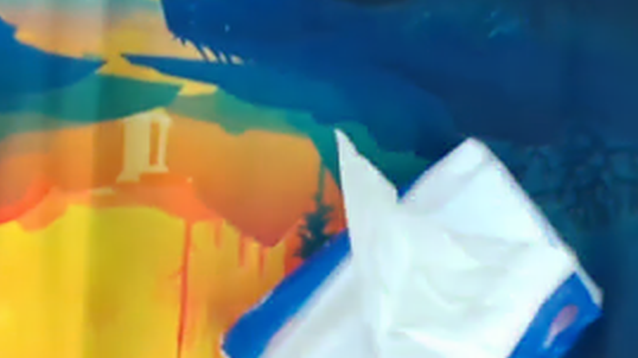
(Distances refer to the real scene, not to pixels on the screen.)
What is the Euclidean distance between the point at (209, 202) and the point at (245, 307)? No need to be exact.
2 inches
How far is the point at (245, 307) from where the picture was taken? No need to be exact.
19 inches
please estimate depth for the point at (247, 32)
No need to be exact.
19 inches
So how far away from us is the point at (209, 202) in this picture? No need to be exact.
19 inches
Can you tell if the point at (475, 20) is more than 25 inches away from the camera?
no
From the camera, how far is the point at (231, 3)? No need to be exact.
19 inches
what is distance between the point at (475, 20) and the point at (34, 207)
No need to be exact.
8 inches
